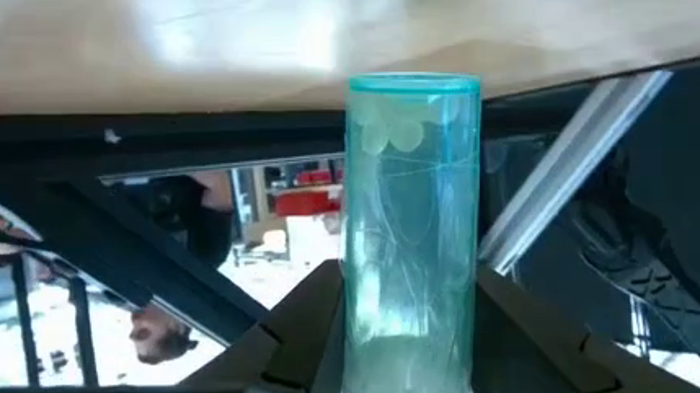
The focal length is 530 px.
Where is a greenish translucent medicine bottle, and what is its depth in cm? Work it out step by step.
Location: (410, 248)
Endpoints: (345, 261), (476, 263)
Size in the image = √((476 - 345)² + (263 - 261)²) = 131 px
Real size ≈ 2.2 cm
Depth = focal length × real size / size in the image = 530 × 2.2 / 131 = 8.9 cm
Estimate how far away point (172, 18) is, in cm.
7.9
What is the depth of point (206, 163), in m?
0.191
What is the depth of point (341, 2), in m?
0.080
